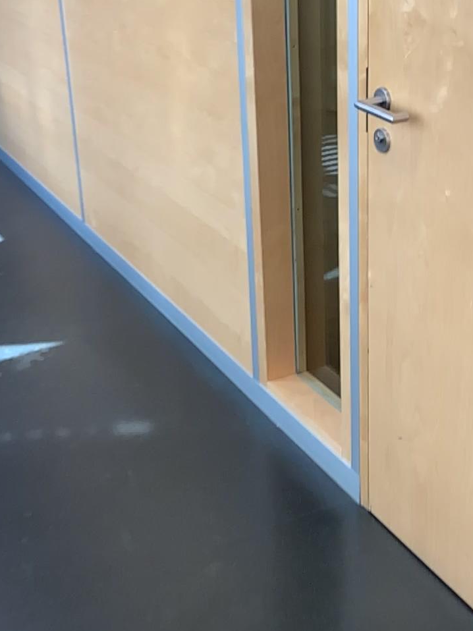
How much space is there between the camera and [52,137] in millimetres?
4542

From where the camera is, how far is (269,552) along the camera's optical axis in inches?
97.8

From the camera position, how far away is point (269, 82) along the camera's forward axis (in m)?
2.69

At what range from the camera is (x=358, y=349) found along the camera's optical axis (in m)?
2.45

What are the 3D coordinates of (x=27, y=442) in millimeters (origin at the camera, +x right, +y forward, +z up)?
(-578, 2961, -352)

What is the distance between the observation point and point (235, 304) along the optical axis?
314cm

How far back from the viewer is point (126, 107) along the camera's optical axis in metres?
3.56

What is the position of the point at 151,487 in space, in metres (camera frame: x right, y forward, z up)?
(-0.22, 2.74, -0.44)

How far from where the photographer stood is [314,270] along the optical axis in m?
3.06

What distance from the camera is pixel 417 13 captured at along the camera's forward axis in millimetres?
1965

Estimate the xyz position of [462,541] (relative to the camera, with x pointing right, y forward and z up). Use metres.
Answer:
(0.48, 2.26, -0.48)

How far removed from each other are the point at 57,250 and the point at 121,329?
0.90m

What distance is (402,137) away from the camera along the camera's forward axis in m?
2.11
